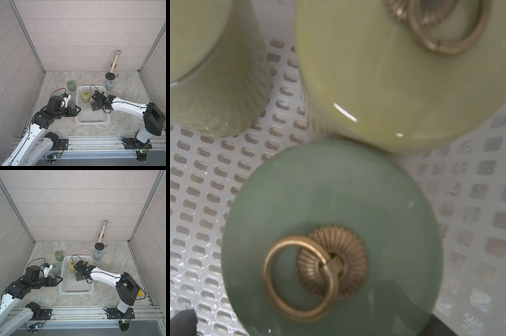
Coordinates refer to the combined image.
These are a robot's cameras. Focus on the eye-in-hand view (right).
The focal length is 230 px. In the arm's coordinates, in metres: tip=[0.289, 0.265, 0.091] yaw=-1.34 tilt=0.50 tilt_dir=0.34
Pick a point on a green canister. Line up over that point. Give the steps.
Green canister: at (327, 193)
Where the gripper would land: (306, 318)
Gap right in the image ≈ 0.008 m
Gap up in the image ≈ 0.048 m
Image right, in the arm's axes = (cos(yaw), sin(yaw)) = (cos(-1.34), sin(-1.34)) = (0.229, -0.973)
Image up, in the arm's axes = (-sin(yaw), cos(yaw)) = (0.973, 0.229)
Move = gap right · image right + gap up · image up = 0.008 · (0.229, -0.973) + 0.048 · (0.973, 0.229) = (0.049, 0.003) m
New position = tip + move = (0.289, 0.265) + (0.049, 0.003) = (0.338, 0.268) m
Distance to move = √(0.049² + 0.003²) = 0.049 m
Lined up before moving (within 0.02 m)? 0.049 ≥ 0.02, so no
